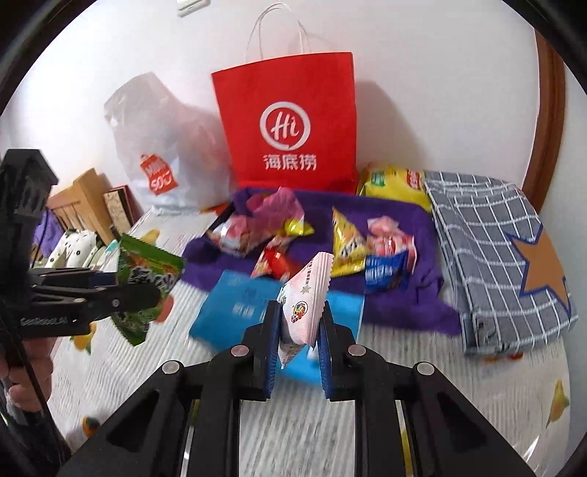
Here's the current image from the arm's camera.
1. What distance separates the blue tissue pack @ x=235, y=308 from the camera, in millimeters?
201
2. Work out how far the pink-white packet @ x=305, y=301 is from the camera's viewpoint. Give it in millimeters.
104
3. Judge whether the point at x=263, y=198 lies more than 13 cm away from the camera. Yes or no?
Yes
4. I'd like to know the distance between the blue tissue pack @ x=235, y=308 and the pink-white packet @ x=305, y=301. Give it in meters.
0.120
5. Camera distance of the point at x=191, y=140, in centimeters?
35.3
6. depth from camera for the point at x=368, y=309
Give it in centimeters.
22.2
